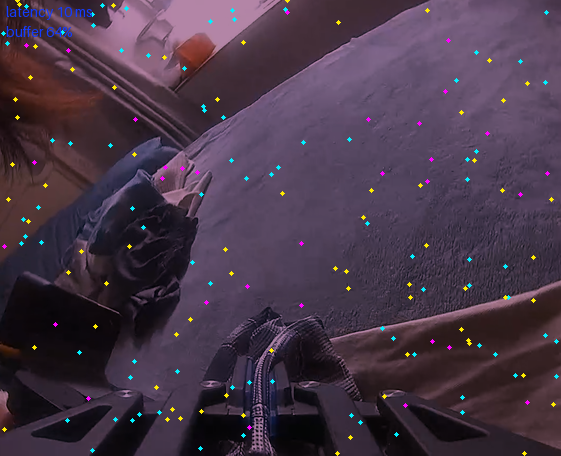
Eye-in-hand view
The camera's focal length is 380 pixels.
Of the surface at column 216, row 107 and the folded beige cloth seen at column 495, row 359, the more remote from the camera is the surface at column 216, row 107.
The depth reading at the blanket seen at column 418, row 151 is 0.447 m.
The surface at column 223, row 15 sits 2.139 m from the camera.
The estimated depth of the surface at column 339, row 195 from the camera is 0.510 m.
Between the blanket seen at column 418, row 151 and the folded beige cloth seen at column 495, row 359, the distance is 0.323 m.
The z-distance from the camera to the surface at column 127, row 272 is 0.780 m.
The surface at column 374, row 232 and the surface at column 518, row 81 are 0.282 m apart.
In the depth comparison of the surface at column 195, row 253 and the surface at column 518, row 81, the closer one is the surface at column 518, row 81.
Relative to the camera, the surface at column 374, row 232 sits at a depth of 0.415 m.
